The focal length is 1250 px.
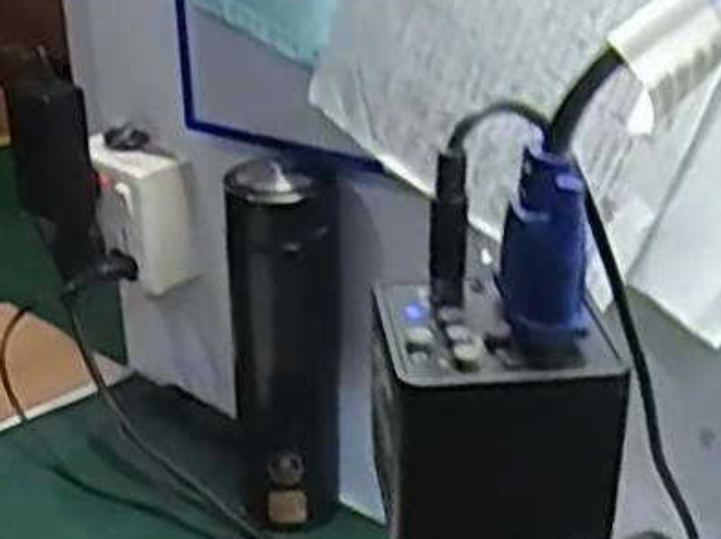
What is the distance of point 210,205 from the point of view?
0.808 m

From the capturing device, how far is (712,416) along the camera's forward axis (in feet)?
1.922

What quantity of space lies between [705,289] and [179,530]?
40.4 cm

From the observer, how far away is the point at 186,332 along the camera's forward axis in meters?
0.898

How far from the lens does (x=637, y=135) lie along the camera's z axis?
1.746 feet

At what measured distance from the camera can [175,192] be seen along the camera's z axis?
0.811 metres

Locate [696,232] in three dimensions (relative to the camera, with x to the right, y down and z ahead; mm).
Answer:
(135, -14, 515)

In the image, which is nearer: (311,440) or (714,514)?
(714,514)

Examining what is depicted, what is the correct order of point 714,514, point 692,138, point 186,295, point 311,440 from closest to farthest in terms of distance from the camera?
1. point 692,138
2. point 714,514
3. point 311,440
4. point 186,295

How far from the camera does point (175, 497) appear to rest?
80.6 cm

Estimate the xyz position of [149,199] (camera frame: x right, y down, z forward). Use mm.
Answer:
(-138, -46, 813)

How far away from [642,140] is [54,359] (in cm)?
80.6

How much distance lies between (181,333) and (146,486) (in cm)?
12.8

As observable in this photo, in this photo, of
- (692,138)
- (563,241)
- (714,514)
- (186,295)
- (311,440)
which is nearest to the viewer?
(563,241)

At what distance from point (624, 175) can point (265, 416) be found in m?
0.328

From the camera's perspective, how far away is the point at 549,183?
0.850 feet

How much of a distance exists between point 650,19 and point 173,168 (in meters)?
0.577

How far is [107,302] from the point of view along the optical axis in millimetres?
873

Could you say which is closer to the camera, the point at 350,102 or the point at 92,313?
the point at 350,102

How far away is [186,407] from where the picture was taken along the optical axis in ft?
2.861

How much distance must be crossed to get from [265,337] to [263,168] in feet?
0.355

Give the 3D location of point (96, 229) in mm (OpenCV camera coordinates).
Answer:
(-178, -27, 836)

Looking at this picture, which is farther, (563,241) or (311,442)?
(311,442)
